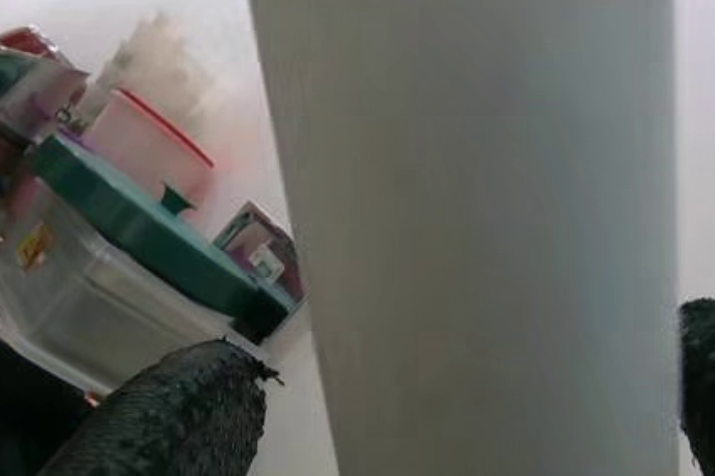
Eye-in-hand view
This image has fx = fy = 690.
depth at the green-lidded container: 67.9 centimetres
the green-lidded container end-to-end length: 29.9 centimetres
